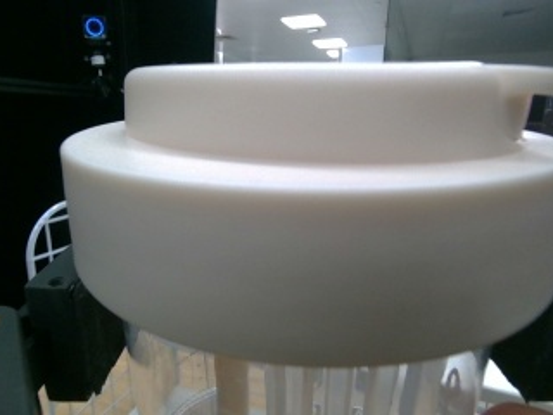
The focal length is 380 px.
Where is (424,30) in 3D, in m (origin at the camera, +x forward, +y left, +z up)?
(3.164, -1.230, 1.478)

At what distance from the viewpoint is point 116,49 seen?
1.303m

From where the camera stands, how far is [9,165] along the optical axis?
1083 mm

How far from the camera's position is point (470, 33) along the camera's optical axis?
10.214 feet

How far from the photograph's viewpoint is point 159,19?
138.4 cm

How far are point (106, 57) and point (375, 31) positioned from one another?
7.536 feet

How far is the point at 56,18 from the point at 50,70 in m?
0.175

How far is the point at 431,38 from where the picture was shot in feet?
10.452

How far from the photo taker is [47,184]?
1.217 m

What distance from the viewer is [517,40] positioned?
120.63 inches

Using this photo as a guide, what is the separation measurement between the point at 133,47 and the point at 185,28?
0.205m

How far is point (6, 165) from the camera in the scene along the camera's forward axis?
1072 mm

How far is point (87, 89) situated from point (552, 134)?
1.916m

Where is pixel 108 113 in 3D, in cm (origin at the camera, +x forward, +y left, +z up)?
(133.5, 61.1, 34.2)

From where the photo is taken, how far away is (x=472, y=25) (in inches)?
121.37

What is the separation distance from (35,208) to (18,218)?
66 mm

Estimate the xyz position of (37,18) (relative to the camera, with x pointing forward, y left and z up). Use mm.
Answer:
(1133, 746, 590)
